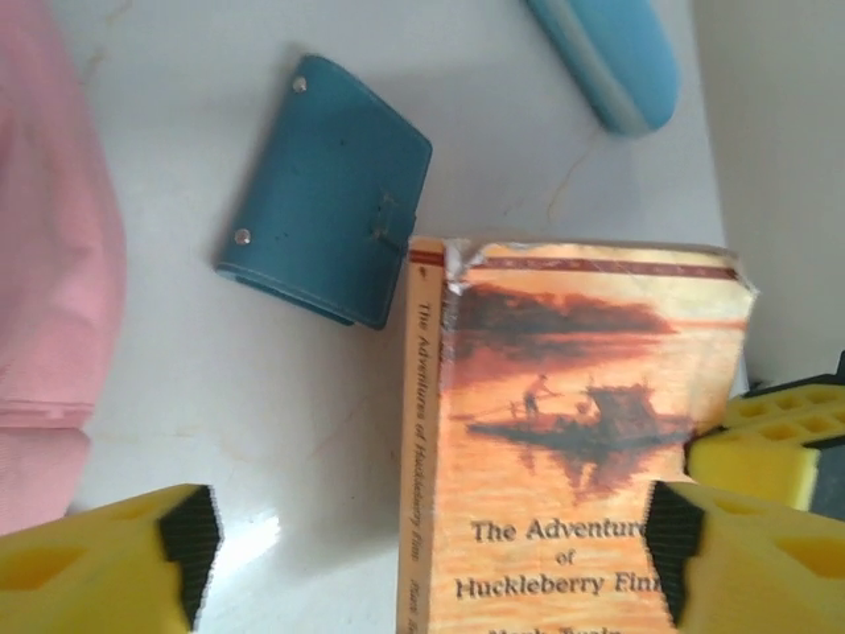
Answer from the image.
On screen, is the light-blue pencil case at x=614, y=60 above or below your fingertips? The light-blue pencil case at x=614, y=60 appears above the fingertips in the picture.
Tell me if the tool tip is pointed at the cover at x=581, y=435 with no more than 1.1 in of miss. no
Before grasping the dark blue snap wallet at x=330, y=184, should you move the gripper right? no
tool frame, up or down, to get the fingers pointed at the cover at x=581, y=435 To aim directly at the cover at x=581, y=435, the end effector must shift, in its own frame, down.
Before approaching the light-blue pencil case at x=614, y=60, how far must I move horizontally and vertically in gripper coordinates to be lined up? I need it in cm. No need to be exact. The gripper should go 12 cm right and 8 cm up.
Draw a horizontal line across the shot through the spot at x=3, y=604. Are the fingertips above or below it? The fingertips appear above the spot at x=3, y=604 in the shot.
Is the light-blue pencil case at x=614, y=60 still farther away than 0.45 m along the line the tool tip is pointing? no
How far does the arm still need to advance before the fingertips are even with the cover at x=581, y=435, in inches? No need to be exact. It's 3 in.
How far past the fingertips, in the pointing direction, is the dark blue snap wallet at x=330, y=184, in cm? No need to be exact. 16 cm along the approach axis.
